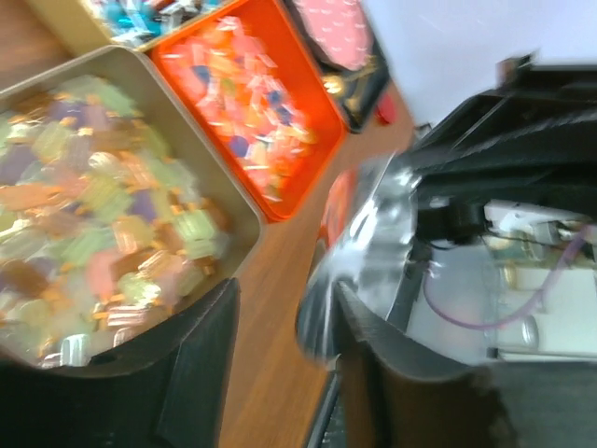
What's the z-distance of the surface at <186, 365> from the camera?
7.4 centimetres
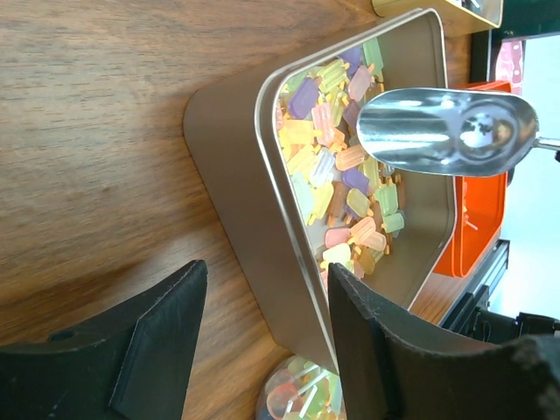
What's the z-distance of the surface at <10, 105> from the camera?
11.7 centimetres
